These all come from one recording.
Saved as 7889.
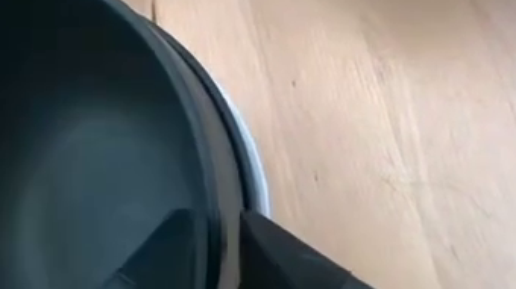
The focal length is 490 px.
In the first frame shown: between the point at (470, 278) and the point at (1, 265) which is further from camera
the point at (470, 278)
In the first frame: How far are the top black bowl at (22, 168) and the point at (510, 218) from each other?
19 cm
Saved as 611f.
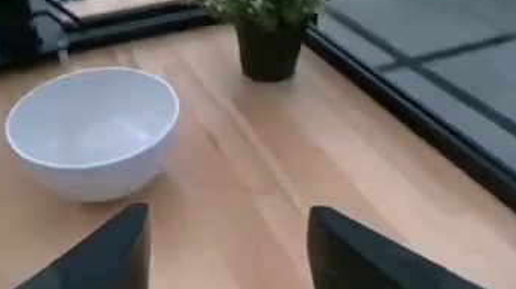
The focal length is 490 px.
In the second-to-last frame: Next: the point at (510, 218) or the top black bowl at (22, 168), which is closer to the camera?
the top black bowl at (22, 168)
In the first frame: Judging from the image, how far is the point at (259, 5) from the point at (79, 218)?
14 cm
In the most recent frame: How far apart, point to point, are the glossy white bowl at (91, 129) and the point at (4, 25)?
24 cm
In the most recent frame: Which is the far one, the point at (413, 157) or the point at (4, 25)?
the point at (4, 25)
